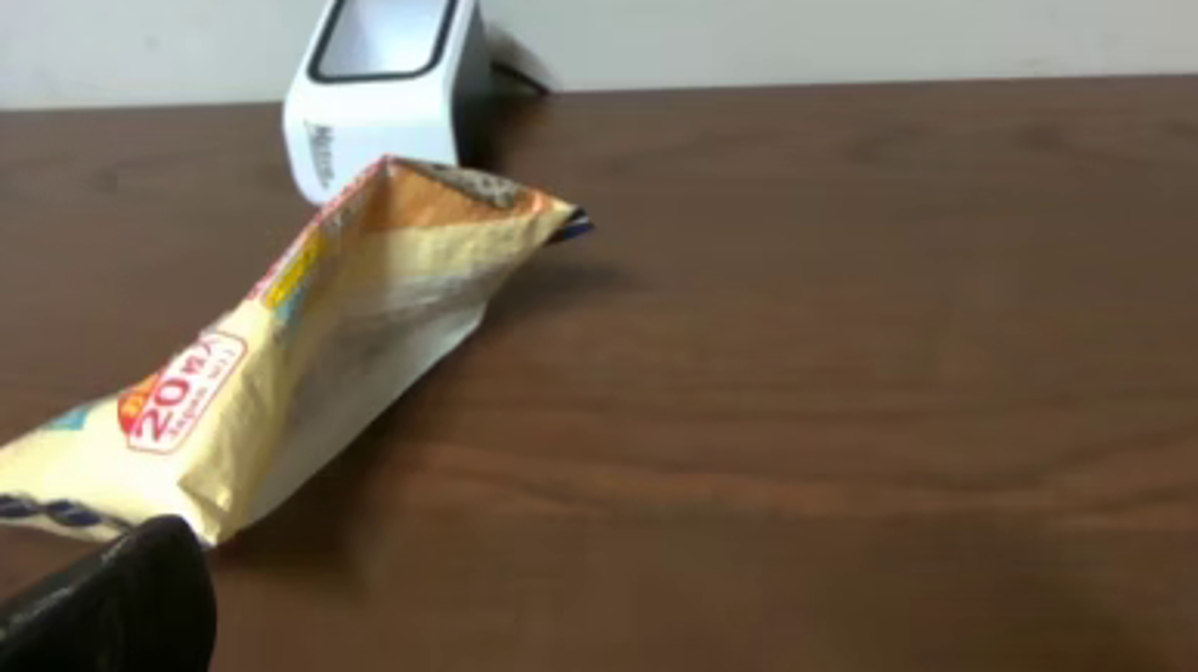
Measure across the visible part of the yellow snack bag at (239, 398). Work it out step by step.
True span ≈ 17.8 cm
Endpoints: (64, 531), (522, 187)
Span in pixels = √((522 - 64)² + (531 - 187)²) = 573 px
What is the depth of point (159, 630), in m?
0.084
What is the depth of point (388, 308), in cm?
35.8
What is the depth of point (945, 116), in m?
0.557
